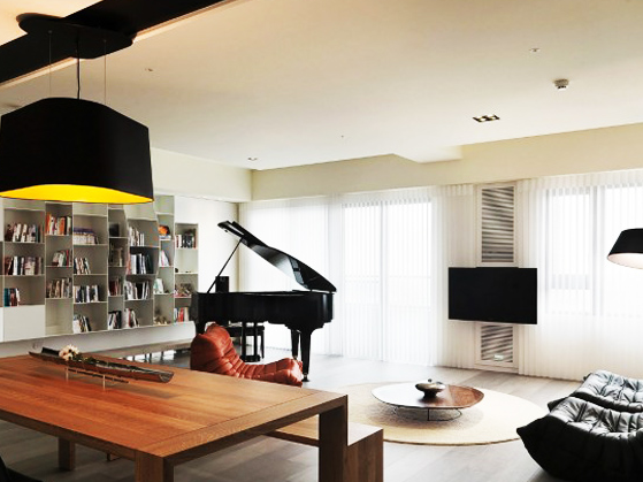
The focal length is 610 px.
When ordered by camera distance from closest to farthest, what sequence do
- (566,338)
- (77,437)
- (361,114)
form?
(77,437) → (361,114) → (566,338)

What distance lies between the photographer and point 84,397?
2.90 metres

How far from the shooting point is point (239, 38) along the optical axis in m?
3.99

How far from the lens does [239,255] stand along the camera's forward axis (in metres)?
10.5

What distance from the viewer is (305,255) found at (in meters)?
9.77

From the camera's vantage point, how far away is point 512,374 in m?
7.83

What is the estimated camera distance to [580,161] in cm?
729

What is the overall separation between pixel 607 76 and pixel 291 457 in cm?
384

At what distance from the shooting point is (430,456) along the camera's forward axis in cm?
463

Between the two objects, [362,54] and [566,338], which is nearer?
[362,54]

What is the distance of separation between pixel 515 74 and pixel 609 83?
2.89 feet

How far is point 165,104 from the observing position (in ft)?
18.5

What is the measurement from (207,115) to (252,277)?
15.4 feet

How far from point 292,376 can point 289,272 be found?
9.43 ft

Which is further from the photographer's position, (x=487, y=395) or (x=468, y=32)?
(x=487, y=395)

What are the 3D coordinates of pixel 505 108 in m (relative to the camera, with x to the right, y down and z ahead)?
(1.75, -1.26, 5.81)

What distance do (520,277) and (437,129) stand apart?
7.71 feet

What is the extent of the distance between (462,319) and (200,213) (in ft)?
14.4

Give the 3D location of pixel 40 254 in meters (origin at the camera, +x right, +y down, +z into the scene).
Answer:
(-3.35, 0.16, 7.27)

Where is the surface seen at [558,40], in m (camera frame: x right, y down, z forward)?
(1.56, -1.32, 4.02)

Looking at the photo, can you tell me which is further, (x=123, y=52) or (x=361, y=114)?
(x=361, y=114)

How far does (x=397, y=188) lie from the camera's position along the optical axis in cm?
878

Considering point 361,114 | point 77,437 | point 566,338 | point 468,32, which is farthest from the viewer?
point 566,338
